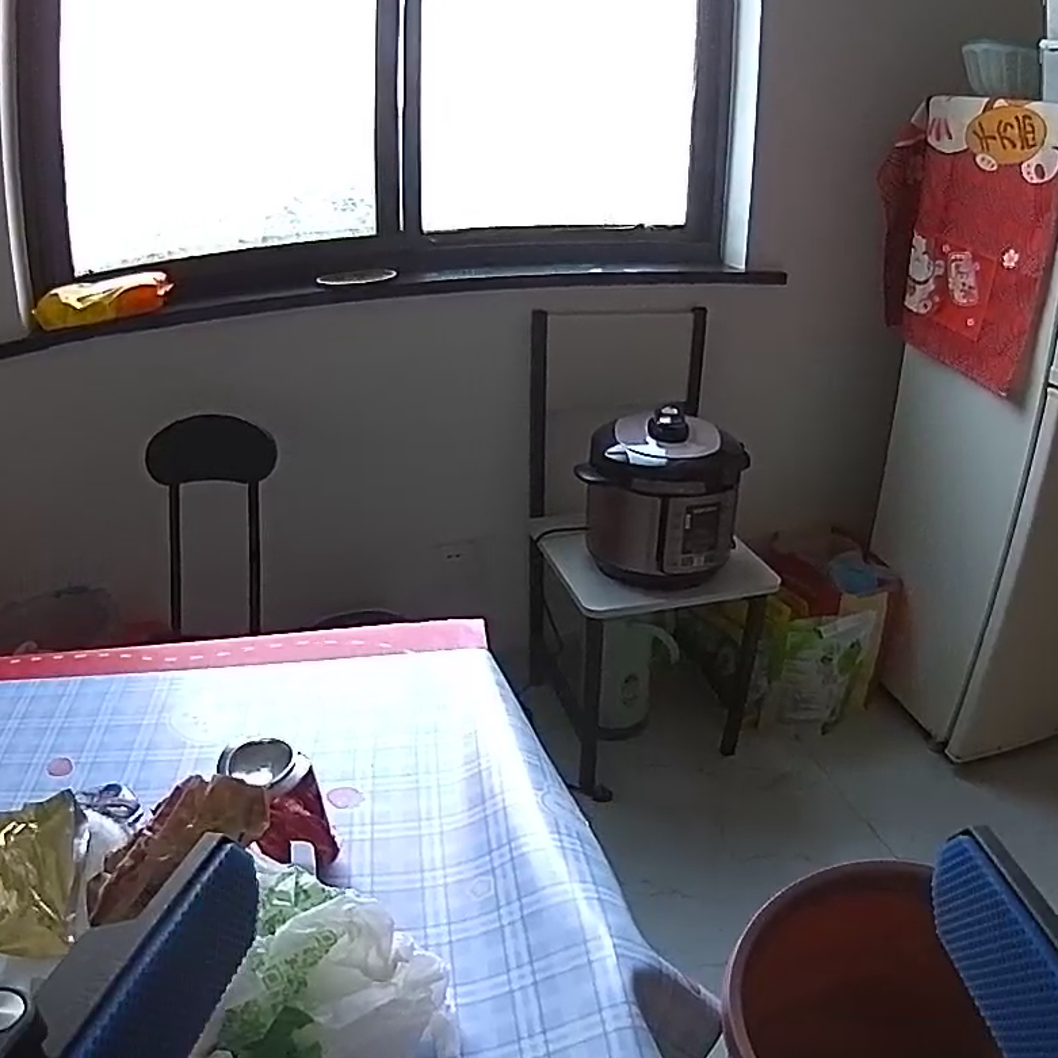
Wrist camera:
Q1. what's the camera-frame offset from the fridge at pixel (1018, 511) to the pressure cooker at pixel (664, 474) (left/right, up/down, forward/back)?
(A) left by 67.3 centimeters, up by 3.9 centimeters, back by 5.8 centimeters
(B) right by 67.3 centimeters, up by 3.9 centimeters, back by 5.8 centimeters
(C) left by 67.3 centimeters, down by 3.9 centimeters, back by 5.8 centimeters
(D) right by 67.3 centimeters, down by 3.9 centimeters, back by 5.8 centimeters
A1. A

Q2. From this view, does the pressure cooker appear narrower than 17 centimeters?
(A) Yes
(B) No
A2. B

Q3. When the plastic bag at pixel (325, 1043) is moved to the fridge at pixel (1018, 511), is the motion up or down in the image?
(A) down
(B) up
A3. B

Q4. The fridge at pixel (1018, 511) is staying where it is; to get the plastic bag at pixel (325, 1043) there, must it go farther from the camera or closer to it?
(A) farther
(B) closer
A4. A

Q5. In this wrist photo, which way must the plastic bag at pixel (325, 1043) be shifted sideways to sit at the horizontal centre?
(A) right
(B) left
A5. A

